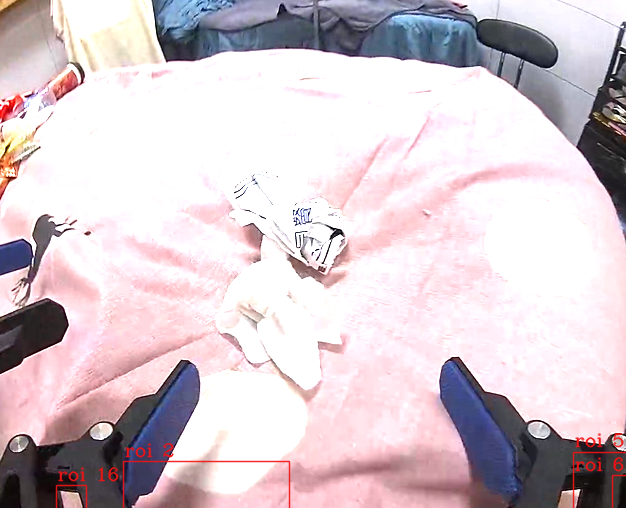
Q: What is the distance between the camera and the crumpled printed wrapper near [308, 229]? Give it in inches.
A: 7.7 in
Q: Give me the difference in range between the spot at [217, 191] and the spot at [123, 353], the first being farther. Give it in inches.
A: 3.9 in
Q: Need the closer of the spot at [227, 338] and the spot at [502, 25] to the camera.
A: The spot at [227, 338]
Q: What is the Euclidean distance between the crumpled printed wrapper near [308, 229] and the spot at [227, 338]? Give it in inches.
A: 3.1 in
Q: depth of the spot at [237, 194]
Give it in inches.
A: 8.8 in
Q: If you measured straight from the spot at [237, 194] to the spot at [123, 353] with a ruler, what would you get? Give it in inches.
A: 5.2 in
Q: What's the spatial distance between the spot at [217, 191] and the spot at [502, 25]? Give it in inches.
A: 47.8 in
